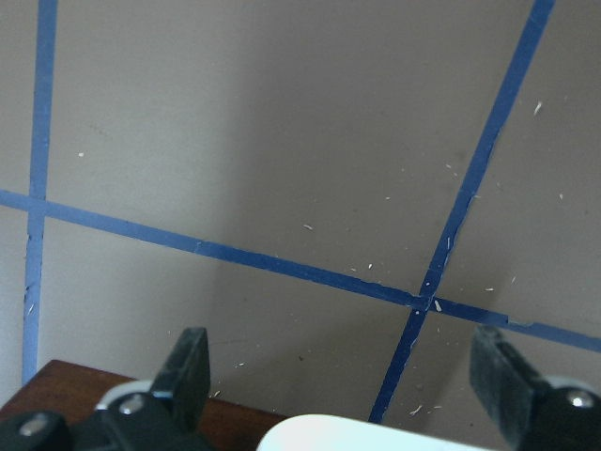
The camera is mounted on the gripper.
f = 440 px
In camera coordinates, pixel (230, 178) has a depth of 250 mm.
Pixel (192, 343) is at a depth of 131 mm.
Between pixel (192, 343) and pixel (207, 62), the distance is 157 mm.
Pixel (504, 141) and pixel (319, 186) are 103 mm apart.
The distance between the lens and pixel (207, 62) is 230 mm.
